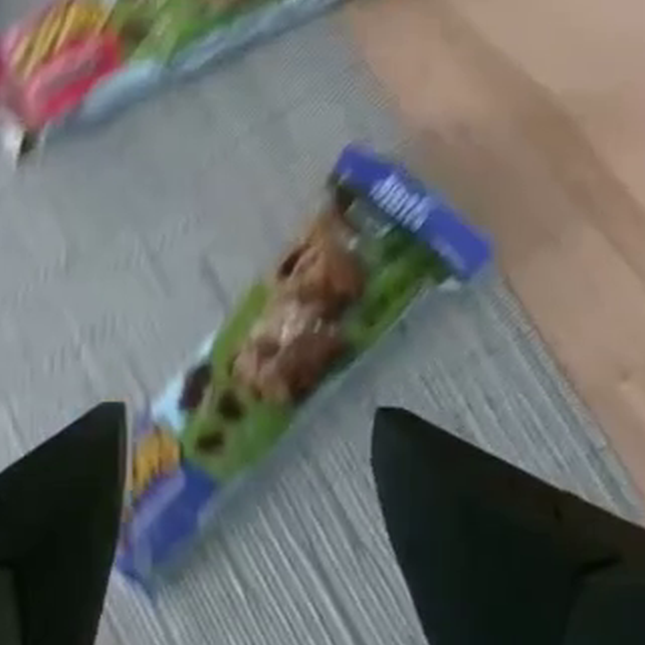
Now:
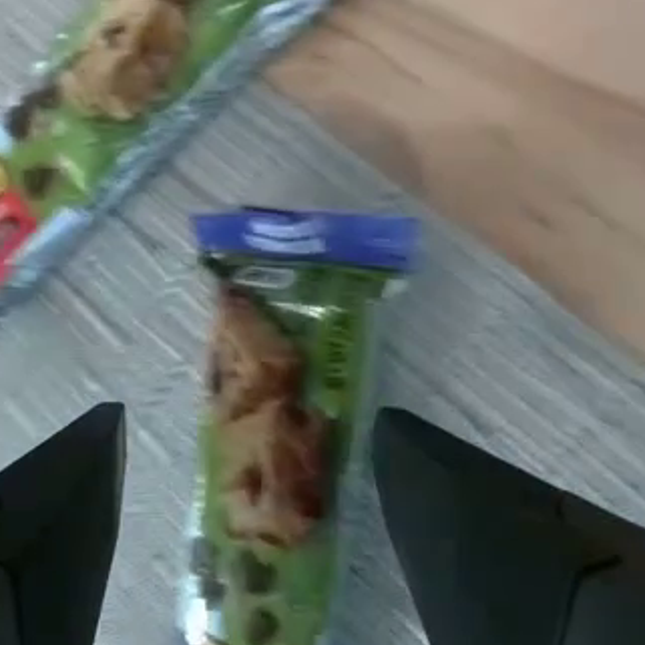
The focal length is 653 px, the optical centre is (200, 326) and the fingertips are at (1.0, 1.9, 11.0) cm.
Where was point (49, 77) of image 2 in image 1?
out of view
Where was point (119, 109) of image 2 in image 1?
out of view
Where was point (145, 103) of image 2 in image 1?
out of view
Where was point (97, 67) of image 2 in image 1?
out of view
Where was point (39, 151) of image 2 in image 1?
[144, 10]
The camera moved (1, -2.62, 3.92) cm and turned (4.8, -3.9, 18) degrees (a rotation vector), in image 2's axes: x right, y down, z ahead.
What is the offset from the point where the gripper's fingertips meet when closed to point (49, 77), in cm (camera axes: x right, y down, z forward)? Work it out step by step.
Same point in image 1: out of view, so can't triangulate
Depth by eye ≈ 15.3 cm
Right of the camera = (x - centre x) * depth / focal length = (49 - 200) * 15.3 / 653 = -3.5 cm
Down from the camera = (y - centre y) * depth / focal length = (77 - 326) * 15.3 / 653 = -5.8 cm
Offset = (right, down, depth) - fingertips = (-3.5, -5.8, 15.3) - (1.0, 1.9, 11.0) = (-4.5, -7.7, 4.3) cm
Between the fingers? no
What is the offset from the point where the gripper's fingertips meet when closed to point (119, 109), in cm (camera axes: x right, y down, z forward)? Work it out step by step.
Same point in image 1: out of view, so can't triangulate
Depth by eye ≈ 14.8 cm
Right of the camera = (x - centre x) * depth / focal length = (119 - 200) * 14.8 / 653 = -1.8 cm
Down from the camera = (y - centre y) * depth / focal length = (109 - 326) * 14.8 / 653 = -4.9 cm
Offset = (right, down, depth) - fingertips = (-1.8, -4.9, 14.8) - (1.0, 1.9, 11.0) = (-2.8, -6.8, 3.8) cm
Between the fingers? no
